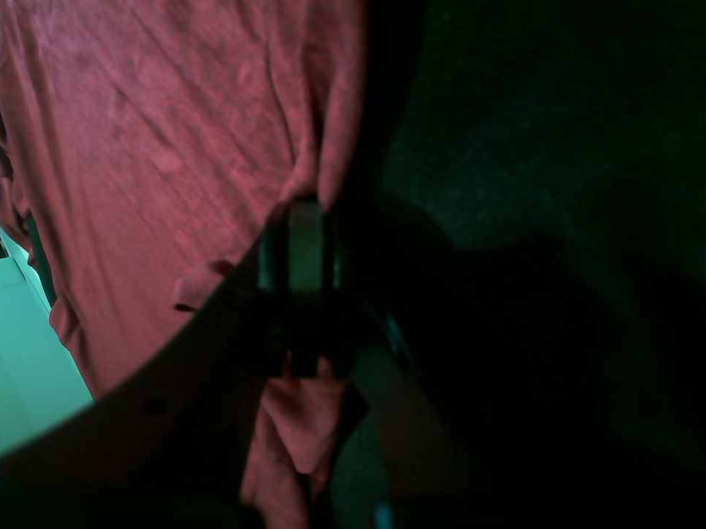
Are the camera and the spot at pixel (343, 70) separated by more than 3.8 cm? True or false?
True.
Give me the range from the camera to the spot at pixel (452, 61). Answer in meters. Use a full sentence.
Seen from the camera, the spot at pixel (452, 61) lies at a depth of 0.08 m.
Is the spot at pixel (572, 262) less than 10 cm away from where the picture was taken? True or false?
True.
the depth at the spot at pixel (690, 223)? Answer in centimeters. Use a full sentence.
From the viewpoint of this photo, the spot at pixel (690, 223) is 7 cm away.
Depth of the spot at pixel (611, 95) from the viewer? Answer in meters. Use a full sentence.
From where the picture was taken, the spot at pixel (611, 95) is about 0.07 m away.
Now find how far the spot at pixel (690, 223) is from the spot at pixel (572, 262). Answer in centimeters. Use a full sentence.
The real-world distance between the spot at pixel (572, 262) and the spot at pixel (690, 223) is approximately 2 cm.
